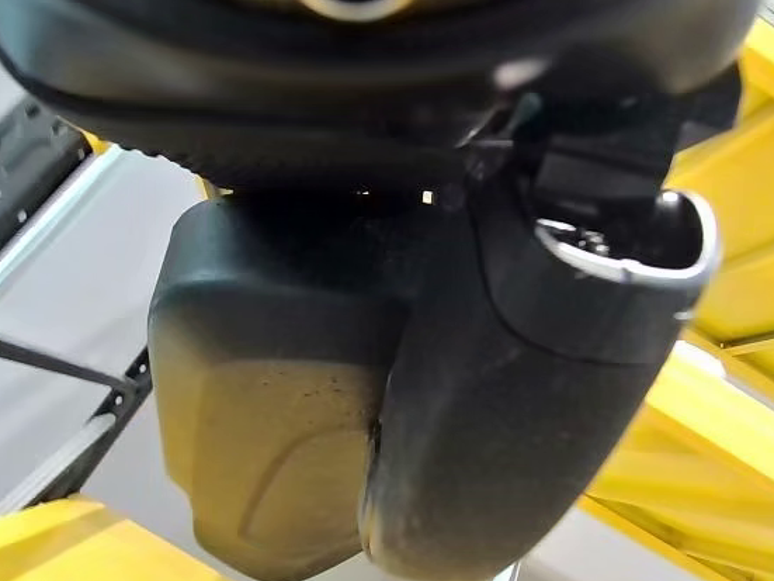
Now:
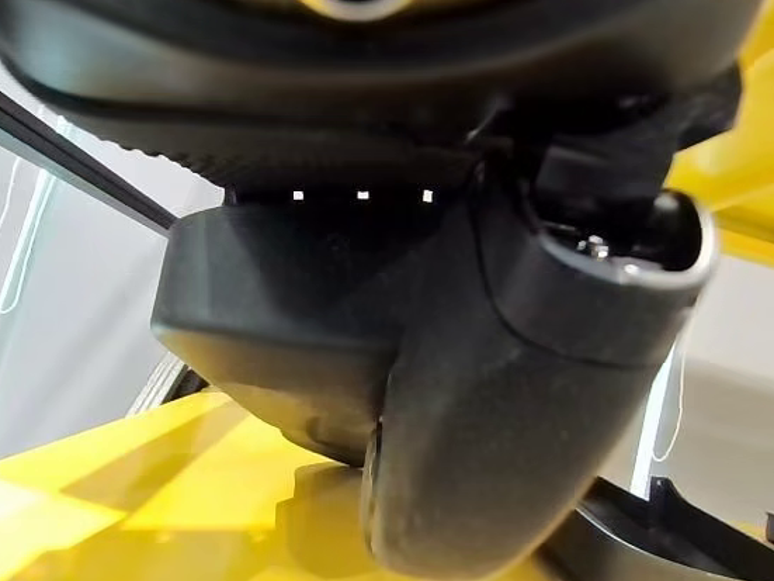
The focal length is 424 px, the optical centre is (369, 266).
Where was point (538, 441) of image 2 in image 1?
on the gripper
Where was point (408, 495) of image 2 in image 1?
on the gripper
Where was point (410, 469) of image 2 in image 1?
on the gripper
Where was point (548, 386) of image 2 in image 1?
on the gripper
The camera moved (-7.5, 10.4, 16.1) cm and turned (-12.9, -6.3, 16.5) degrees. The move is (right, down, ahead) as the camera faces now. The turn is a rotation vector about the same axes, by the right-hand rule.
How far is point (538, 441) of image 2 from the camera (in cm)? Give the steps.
In image 1: it moves with the camera, so can't triangulate
Estimated depth: about 7.3 cm
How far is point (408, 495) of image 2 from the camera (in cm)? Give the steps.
In image 1: it moves with the camera, so can't triangulate
Estimated depth: about 8.8 cm
